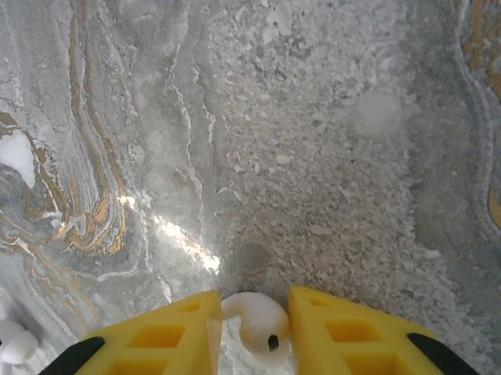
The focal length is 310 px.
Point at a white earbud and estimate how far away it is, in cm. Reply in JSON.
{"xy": [264, 332], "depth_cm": 8.8}
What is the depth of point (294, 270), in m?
0.092
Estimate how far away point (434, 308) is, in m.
0.082
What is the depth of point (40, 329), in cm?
13.1
